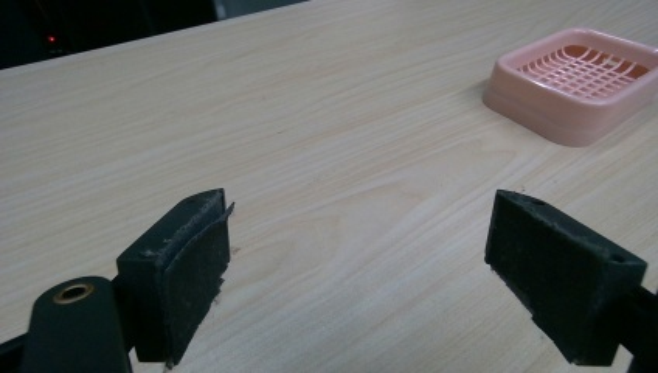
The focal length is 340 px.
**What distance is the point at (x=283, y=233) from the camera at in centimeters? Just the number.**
18.6

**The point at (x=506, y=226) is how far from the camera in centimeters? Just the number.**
8.7

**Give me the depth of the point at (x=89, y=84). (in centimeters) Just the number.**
30.8

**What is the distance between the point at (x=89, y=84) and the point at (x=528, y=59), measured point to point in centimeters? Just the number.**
38.2

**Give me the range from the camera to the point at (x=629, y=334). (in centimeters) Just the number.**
6.2

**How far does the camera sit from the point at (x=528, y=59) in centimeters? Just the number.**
26.5

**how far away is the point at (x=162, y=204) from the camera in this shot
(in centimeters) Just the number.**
20.4

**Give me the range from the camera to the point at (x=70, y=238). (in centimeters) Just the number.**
18.8

